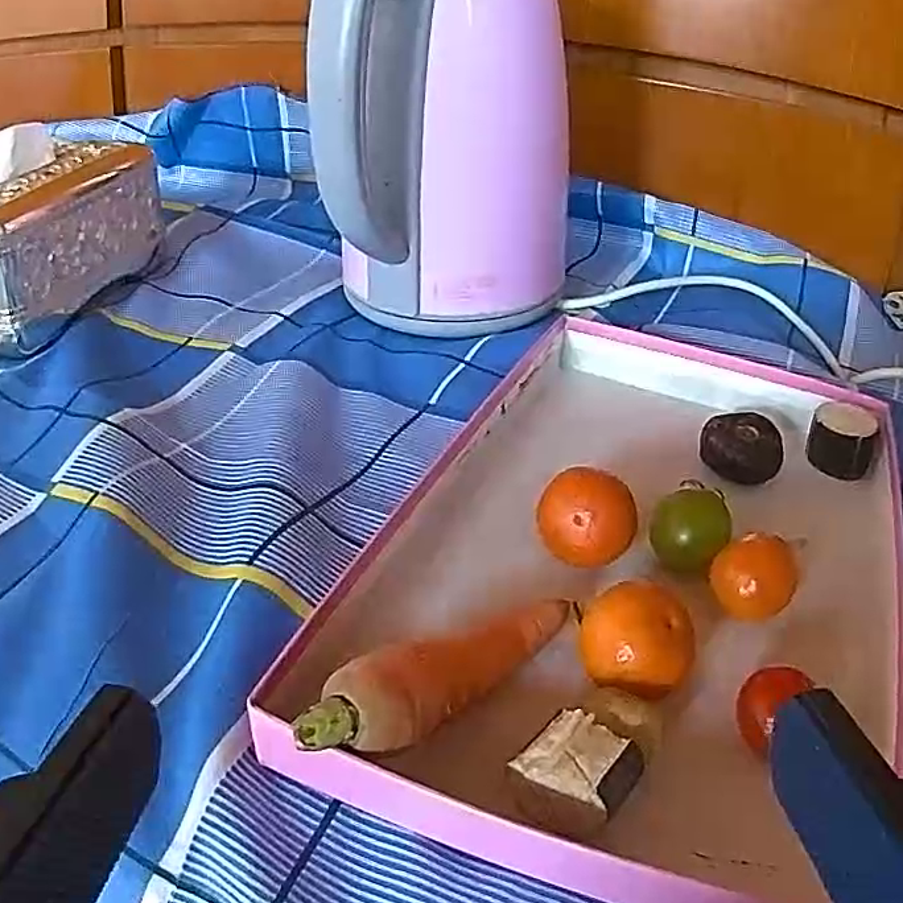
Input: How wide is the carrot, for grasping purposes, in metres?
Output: 0.024 m
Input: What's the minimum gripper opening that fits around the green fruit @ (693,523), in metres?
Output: 0.032 m
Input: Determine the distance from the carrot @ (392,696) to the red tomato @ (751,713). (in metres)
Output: 0.116 m
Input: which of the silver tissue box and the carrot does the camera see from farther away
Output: the silver tissue box
